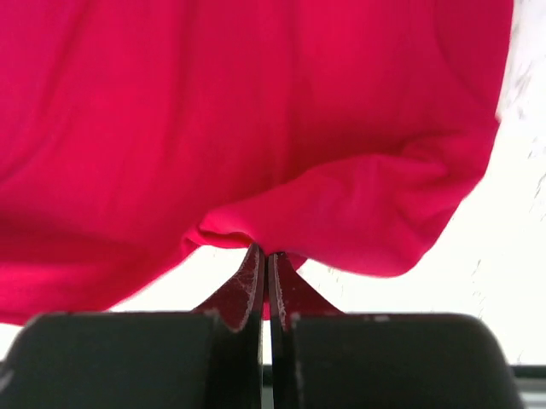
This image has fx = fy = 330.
farther object (the spot at pixel 493,287 | the spot at pixel 256,103): the spot at pixel 493,287
lens-to-spot at pixel 528,74 distance: 23.8 cm
Euclidean distance the spot at pixel 26,256 to the spot at pixel 256,103: 24.6 cm
sensor-to-spot at pixel 306,301 distance: 8.3 cm
d(the spot at pixel 528,74, the spot at pixel 155,285): 36.0 cm
direct distance the spot at pixel 306,301–the spot at pixel 430,273: 26.3 cm
the spot at pixel 155,285 camera depth: 33.1 cm
